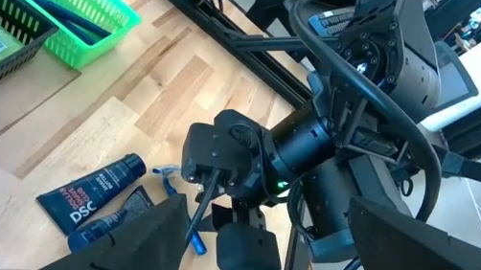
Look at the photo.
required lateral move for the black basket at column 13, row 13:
Left.
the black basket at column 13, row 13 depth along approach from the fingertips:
0.264 meters.
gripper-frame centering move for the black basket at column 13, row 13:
Left by 0.256 meters and up by 0.084 meters.
